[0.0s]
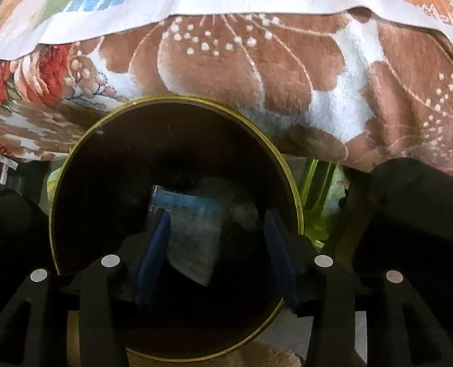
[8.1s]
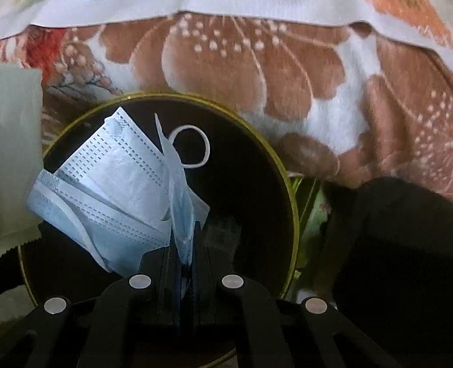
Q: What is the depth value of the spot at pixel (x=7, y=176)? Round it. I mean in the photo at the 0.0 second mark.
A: Around 23 inches.
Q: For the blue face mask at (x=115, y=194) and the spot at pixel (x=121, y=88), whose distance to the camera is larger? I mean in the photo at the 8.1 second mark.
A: The spot at pixel (x=121, y=88).
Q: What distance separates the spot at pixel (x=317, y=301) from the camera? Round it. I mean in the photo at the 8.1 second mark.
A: Around 3 inches.
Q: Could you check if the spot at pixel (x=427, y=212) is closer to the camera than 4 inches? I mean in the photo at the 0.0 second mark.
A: No.
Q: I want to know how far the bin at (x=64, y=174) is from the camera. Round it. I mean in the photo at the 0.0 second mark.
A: Around 9 inches.
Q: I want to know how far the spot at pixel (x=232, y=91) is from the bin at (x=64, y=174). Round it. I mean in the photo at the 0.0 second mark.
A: Around 8 inches.
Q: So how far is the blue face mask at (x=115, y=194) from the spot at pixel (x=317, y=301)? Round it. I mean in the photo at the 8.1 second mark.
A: Around 4 inches.
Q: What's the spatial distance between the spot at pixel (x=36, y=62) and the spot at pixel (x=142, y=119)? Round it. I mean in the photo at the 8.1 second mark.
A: Around 5 inches.
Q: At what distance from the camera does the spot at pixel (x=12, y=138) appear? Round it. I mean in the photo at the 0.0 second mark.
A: Around 19 inches.
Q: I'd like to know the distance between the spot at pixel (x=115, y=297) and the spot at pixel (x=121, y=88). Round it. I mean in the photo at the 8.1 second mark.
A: Around 8 inches.
